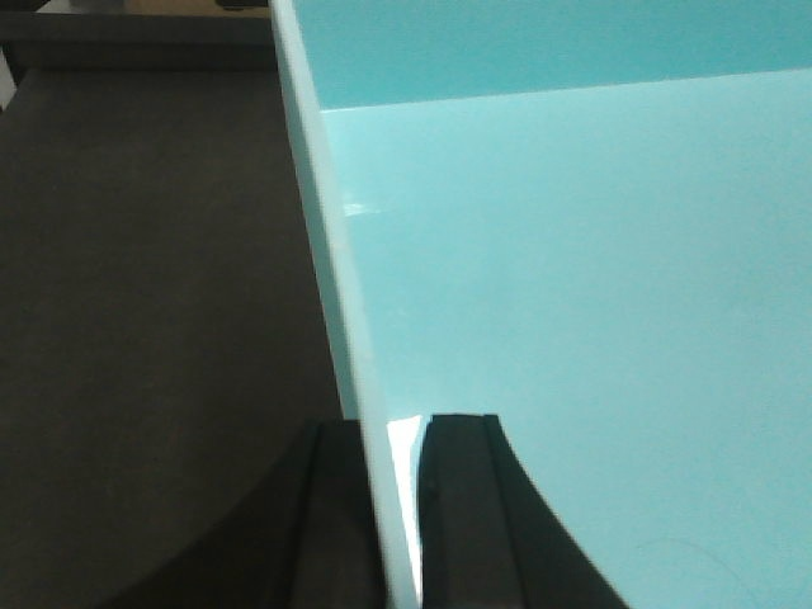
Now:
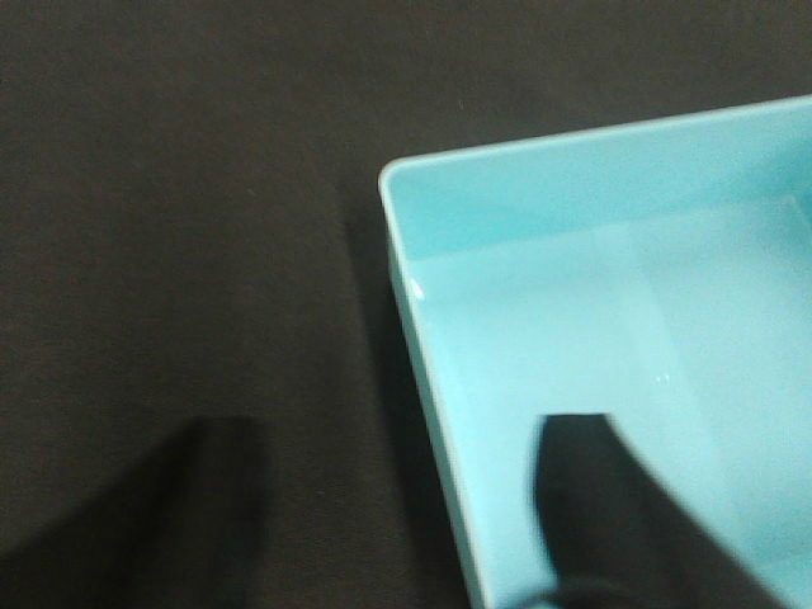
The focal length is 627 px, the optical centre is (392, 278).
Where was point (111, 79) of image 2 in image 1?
[31, 411]
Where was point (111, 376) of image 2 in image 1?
out of view
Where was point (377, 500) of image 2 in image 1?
out of view
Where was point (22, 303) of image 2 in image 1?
out of view
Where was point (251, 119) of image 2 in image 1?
[158, 431]
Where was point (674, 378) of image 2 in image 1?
out of view
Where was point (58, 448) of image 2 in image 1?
out of view
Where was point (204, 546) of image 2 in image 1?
on the gripper
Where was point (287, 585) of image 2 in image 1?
out of view
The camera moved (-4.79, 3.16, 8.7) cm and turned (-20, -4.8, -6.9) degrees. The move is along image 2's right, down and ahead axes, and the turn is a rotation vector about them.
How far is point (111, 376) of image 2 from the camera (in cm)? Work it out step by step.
In image 1: out of view, so can't triangulate
Estimated depth ≈ 36.4 cm
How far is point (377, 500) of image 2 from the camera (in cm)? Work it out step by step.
In image 1: out of view, so can't triangulate
Estimated depth ≈ 34.5 cm
